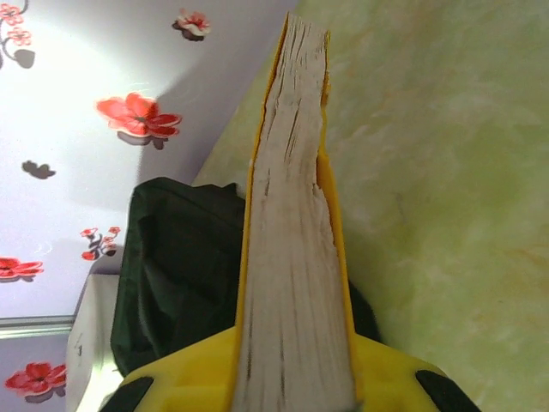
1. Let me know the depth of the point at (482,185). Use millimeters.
Around 219 millimeters.
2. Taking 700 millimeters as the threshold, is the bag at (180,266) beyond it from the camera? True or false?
False.
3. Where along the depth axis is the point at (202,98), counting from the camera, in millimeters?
Around 500 millimeters.
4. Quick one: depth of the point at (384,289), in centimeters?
Around 26.3 centimeters.
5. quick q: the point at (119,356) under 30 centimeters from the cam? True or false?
False.
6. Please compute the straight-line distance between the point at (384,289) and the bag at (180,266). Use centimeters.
Around 21.0 centimeters.
